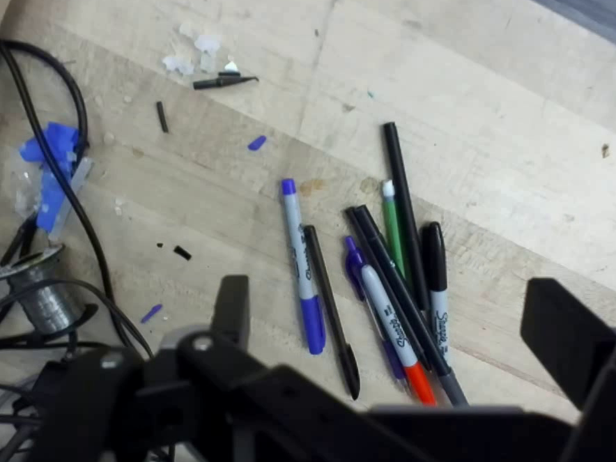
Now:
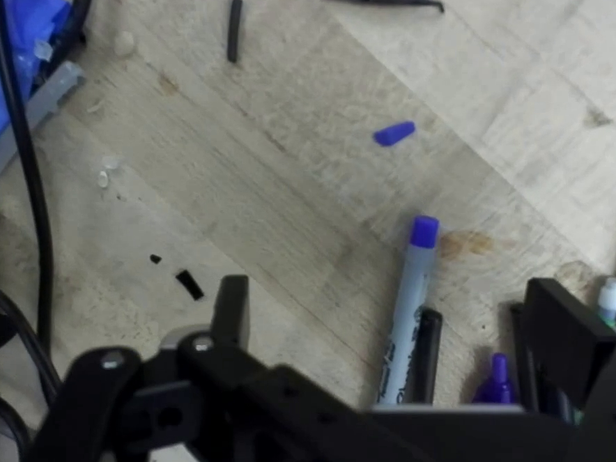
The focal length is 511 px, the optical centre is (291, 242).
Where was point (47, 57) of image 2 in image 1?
[74, 159]
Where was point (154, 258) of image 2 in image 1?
[159, 244]
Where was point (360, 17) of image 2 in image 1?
[221, 93]
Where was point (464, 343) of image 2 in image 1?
[332, 237]
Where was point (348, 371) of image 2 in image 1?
[280, 272]
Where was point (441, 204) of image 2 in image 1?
[293, 170]
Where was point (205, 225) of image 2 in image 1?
[179, 218]
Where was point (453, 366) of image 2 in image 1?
[330, 250]
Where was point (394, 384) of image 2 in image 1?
[302, 268]
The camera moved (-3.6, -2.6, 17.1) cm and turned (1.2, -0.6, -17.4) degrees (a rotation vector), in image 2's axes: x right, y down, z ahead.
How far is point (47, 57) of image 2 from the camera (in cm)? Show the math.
In image 1: (74, 159)
Lens distortion: small
Corrected for the turn = (74, 159) rotated by (-1.2, 0.6, 17.4) degrees = (114, 110)
Parallax in x = 114 - 47 = 67 px
Pixels from centre = 114 - 291 = -177 px
Depth = (focal length * move right - pixels from centre * move ahead) / parallax = (511 * (-3.6) - (-177) * 17.1) / 67 = (-1839.6 - (-3026.7)) / 67 = 1187.1 / 67 = 17.7 cm
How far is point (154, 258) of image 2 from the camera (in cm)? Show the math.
In image 1: (159, 244)
Lens distortion: small
Corrected for the turn = (159, 244) rotated by (-1.2, 0.6, 17.4) degrees = (168, 216)
Parallax in y = 216 - 258 = -42 px
Pixels from centre = 216 - 242 = -26 px
Depth = (focal length * move down - pixels from centre * move ahead) / parallax = (511 * (-2.6) - (-26) * 17.1) / (-42) = (-1328.6 - (-444.6)) / (-42) = -884 / (-42) = 21.0 cm
